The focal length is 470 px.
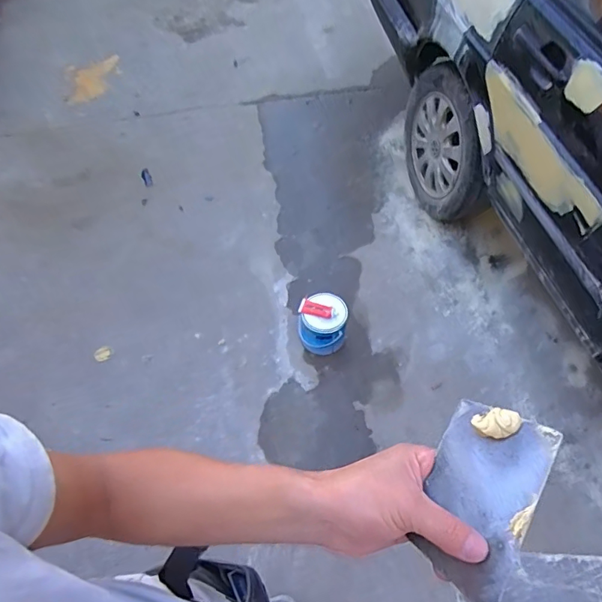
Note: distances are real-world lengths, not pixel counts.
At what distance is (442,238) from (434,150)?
0.34 metres

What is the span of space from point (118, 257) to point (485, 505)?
177.4 cm

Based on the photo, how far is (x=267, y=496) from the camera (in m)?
0.33

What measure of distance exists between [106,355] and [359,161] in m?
1.39

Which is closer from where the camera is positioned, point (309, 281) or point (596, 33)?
point (596, 33)

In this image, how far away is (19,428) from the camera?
33.8 cm

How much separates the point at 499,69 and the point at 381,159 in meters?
0.92

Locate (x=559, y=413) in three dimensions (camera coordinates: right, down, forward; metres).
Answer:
(0.870, 0.377, 1.493)

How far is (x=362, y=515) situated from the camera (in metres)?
0.30

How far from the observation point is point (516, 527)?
278 millimetres

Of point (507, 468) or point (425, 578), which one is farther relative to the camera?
point (425, 578)

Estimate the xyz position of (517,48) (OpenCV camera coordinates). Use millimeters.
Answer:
(568, -655, 1253)

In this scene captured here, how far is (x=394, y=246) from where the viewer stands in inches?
75.61

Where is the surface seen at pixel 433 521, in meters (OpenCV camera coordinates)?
(0.086, 0.142, 0.285)

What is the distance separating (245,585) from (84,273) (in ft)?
4.89

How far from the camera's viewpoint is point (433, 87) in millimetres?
1711

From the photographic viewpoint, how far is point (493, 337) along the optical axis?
1683 millimetres

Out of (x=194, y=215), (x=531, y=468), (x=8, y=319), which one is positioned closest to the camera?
(x=531, y=468)

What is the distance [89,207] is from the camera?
1970 mm

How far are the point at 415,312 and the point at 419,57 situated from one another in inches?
36.97

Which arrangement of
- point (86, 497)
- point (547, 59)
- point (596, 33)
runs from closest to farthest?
point (86, 497) → point (596, 33) → point (547, 59)

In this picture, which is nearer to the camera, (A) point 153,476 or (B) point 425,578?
(A) point 153,476

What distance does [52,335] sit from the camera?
1629 millimetres
